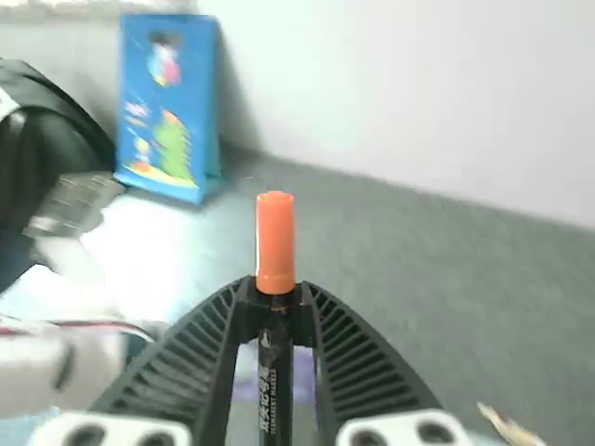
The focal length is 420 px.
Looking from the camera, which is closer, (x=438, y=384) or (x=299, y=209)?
(x=438, y=384)

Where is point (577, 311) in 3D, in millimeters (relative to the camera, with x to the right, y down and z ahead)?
(281, 92, 416)

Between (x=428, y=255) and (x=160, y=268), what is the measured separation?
0.377m

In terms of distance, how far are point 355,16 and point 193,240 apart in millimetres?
393

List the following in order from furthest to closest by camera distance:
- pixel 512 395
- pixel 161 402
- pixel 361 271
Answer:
pixel 361 271 → pixel 512 395 → pixel 161 402

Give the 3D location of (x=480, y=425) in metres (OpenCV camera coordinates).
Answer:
(0.163, 0.179, 0.367)

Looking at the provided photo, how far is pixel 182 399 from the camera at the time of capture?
8.4 cm

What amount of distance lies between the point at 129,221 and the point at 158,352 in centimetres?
70.2

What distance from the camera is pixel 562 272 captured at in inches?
17.77

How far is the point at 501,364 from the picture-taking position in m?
0.400

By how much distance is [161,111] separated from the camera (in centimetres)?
73.9

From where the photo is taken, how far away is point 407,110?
0.601 m

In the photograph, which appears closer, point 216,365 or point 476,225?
point 216,365

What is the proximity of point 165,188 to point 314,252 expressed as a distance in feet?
1.131

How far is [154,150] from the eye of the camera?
0.773 metres

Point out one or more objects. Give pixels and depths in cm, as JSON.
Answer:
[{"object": "blue printed bag", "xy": [167, 108], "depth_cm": 73.1}]

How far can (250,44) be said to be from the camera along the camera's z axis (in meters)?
0.672

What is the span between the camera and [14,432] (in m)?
0.422
